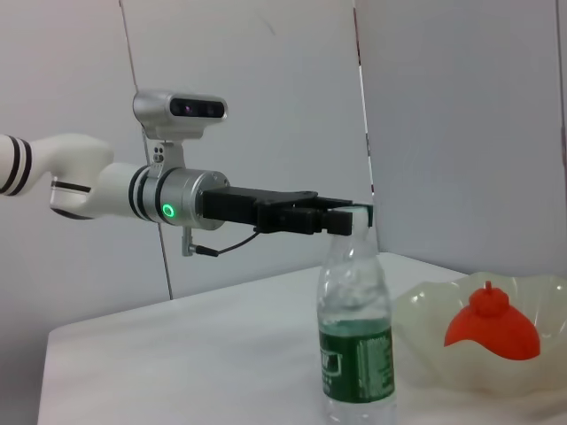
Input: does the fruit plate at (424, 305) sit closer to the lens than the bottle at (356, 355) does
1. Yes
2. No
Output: 2.
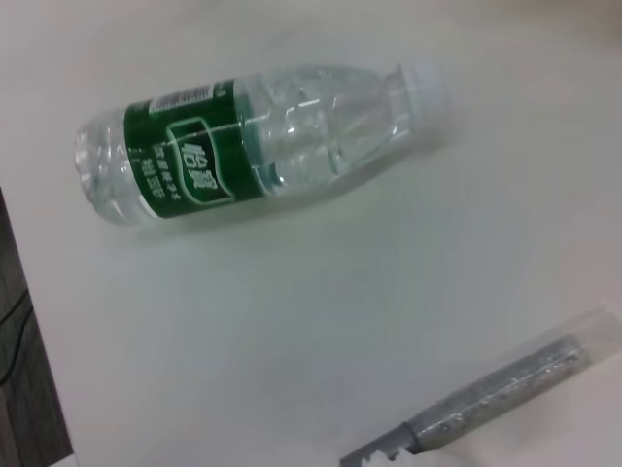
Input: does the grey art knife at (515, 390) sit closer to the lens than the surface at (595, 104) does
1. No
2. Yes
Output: 2.
